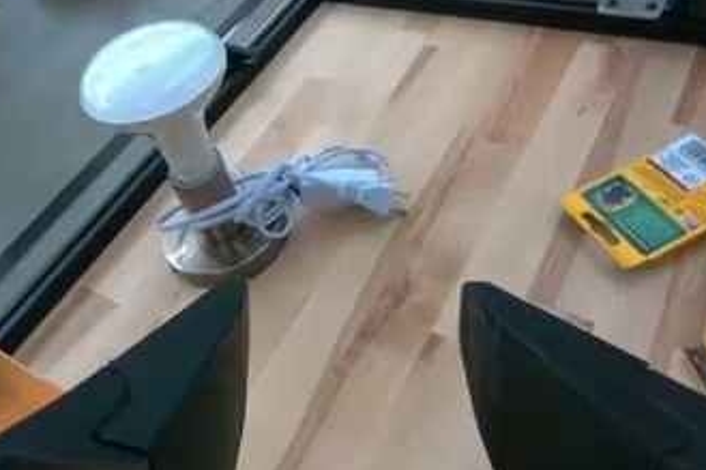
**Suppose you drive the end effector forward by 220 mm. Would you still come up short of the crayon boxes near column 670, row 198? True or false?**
True

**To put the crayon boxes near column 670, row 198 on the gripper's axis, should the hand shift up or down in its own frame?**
Down

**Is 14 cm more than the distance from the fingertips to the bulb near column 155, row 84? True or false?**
False

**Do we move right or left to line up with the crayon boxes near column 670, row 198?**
right

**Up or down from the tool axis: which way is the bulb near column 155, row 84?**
Down

